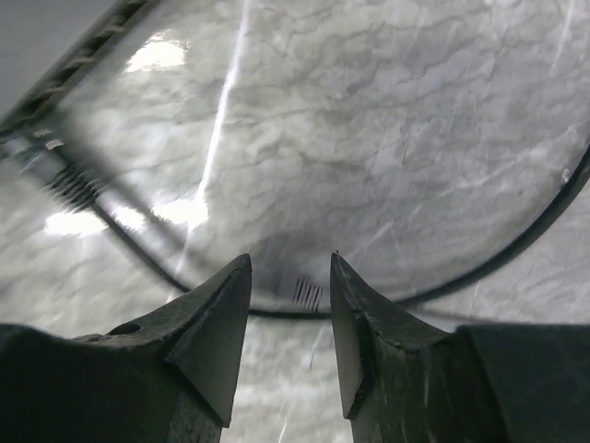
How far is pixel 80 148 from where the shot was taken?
0.139 metres

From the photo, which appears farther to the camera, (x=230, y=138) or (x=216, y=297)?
(x=230, y=138)

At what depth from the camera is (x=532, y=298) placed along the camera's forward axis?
0.189 m

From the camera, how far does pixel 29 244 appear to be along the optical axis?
15.1 centimetres

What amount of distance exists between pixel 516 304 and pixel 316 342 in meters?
0.107

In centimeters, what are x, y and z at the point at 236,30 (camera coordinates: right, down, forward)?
(-2.4, -6.8, 13.1)

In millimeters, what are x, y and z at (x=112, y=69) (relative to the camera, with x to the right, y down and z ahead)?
(-69, -55, 131)

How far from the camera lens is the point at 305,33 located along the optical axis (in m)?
0.133

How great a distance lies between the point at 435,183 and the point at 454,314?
73 millimetres

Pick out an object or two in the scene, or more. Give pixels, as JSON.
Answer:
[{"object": "black cable", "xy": [516, 243]}]

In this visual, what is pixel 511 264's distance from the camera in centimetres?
18.0

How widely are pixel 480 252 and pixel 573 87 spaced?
8.1 centimetres

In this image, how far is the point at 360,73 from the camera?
0.460 feet

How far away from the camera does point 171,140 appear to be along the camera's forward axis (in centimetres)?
14.2

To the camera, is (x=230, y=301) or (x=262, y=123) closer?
(x=230, y=301)

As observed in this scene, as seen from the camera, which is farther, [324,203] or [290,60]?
[324,203]

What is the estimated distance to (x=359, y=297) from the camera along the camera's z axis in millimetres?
97
